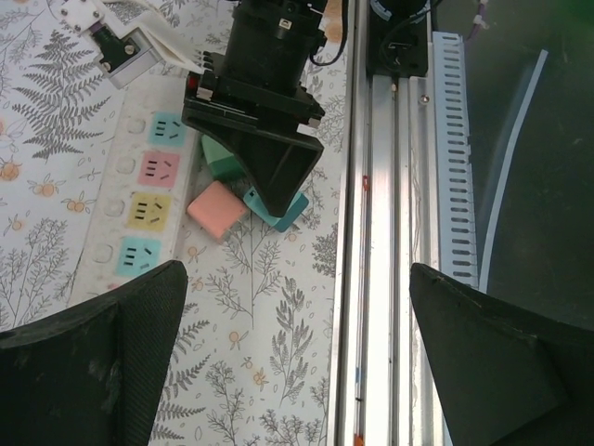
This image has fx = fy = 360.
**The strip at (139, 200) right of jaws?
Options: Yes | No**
No

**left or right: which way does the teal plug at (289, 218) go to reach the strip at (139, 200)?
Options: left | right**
left

